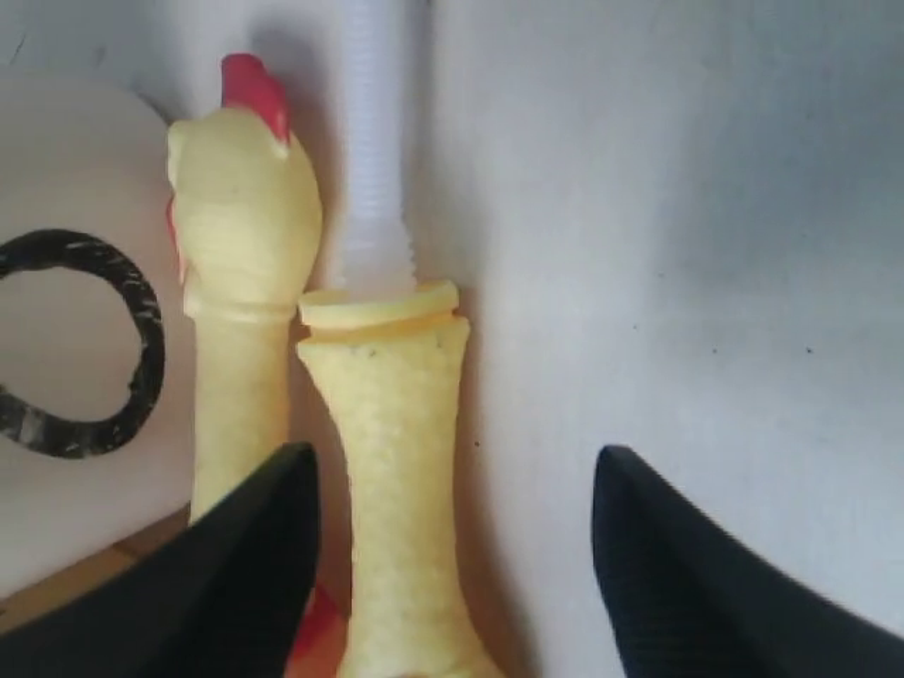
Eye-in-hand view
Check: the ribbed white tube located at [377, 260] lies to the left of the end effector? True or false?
true
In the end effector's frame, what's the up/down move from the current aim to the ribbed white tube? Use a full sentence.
In the gripper frame, the vertical correction needed to align with the ribbed white tube is 2.5 cm up.
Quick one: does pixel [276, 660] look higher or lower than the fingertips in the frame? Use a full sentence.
Pixel [276, 660] is lower in the frame.
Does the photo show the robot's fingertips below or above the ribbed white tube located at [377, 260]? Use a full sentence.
The robot's fingertips appear below the ribbed white tube located at [377, 260] in the photo.
